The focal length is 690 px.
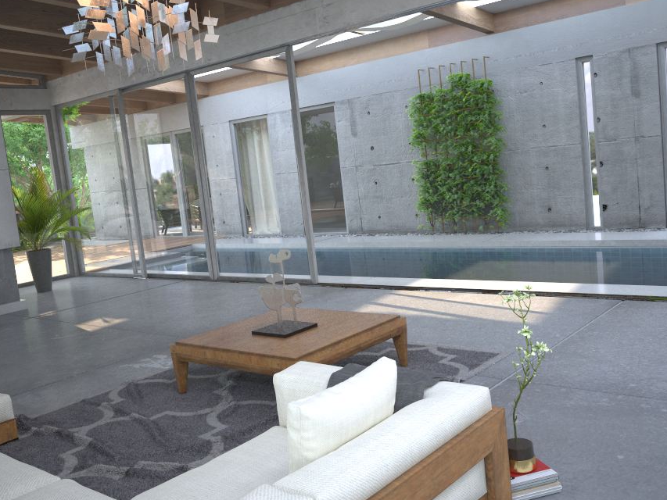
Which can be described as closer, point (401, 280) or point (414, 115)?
point (401, 280)

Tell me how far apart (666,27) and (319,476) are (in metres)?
9.01

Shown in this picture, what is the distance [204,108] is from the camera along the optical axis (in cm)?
885

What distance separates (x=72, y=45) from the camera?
31.2ft

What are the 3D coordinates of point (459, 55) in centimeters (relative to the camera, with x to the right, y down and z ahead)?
(200, -309, 1095)

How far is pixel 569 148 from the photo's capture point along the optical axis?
396 inches

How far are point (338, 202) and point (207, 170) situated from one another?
4.52 metres

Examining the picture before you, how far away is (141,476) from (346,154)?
9.97 meters

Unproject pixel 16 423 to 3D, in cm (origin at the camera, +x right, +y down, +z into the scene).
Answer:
(-179, 98, 396)

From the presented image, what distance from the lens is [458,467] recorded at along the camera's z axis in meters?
2.29

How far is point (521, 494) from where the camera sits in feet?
8.78

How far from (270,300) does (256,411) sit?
0.70m

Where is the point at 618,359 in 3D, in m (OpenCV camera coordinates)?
(1.74, 0.67, 4.22)

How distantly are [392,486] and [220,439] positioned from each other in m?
1.76

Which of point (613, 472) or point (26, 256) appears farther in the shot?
point (26, 256)

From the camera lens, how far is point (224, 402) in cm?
420

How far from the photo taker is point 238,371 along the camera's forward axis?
4844 mm

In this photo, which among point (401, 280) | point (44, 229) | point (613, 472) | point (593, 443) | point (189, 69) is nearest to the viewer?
point (613, 472)

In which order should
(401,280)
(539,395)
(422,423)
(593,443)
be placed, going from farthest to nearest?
(401,280) > (539,395) > (593,443) > (422,423)

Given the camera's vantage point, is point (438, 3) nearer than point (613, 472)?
No

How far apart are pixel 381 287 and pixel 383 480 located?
5.36 meters

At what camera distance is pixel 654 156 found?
9312 mm

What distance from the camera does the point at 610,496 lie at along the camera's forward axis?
8.68ft
